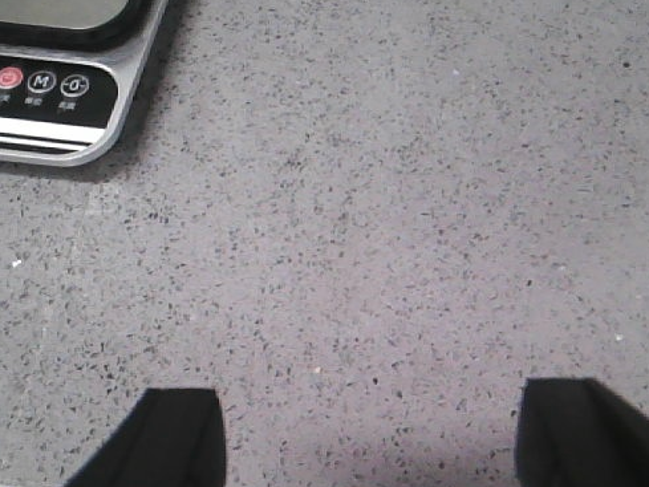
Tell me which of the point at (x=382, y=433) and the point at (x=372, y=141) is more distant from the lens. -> The point at (x=372, y=141)
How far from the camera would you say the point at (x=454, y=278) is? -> Around 10.3 in
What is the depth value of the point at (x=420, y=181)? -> Around 11.2 in
